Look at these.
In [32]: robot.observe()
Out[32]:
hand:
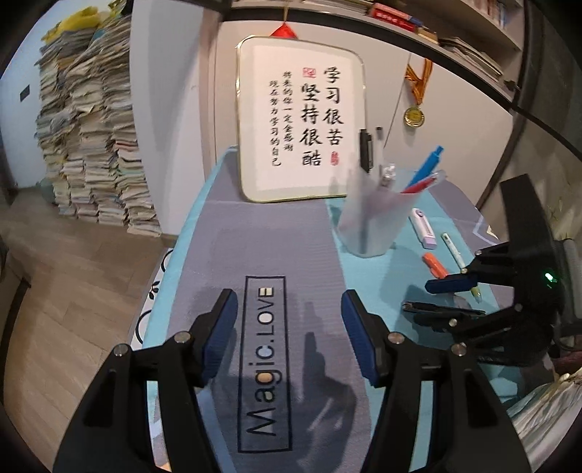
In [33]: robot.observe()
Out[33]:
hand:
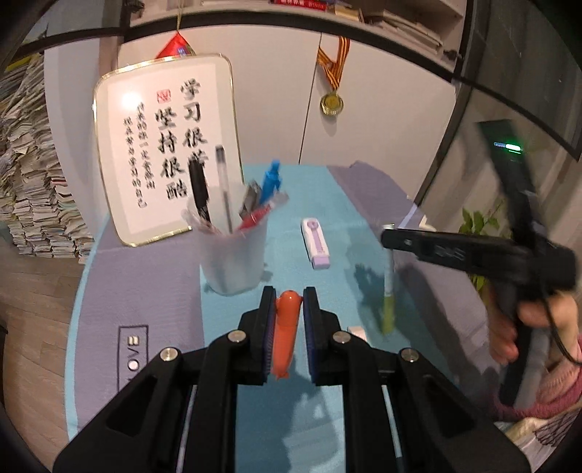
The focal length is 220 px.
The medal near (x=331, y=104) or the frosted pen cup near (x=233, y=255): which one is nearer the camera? the frosted pen cup
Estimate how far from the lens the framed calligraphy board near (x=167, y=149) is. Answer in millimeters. 235 millimetres
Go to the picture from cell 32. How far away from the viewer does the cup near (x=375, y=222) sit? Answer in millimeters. 217 millimetres
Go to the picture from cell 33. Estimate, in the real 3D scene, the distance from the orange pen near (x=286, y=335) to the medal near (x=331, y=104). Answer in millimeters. 584 millimetres
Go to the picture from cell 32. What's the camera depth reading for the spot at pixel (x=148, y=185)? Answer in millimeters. 652 millimetres
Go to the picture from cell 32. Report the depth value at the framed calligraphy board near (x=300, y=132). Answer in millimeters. 278 millimetres
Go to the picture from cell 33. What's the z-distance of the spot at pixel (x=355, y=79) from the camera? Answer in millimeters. 480 millimetres
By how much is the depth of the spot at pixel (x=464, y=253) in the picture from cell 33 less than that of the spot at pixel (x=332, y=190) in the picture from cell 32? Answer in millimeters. 226 millimetres
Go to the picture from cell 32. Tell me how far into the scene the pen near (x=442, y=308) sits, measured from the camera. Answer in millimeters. 169 millimetres
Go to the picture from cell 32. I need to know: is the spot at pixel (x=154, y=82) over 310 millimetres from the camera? yes
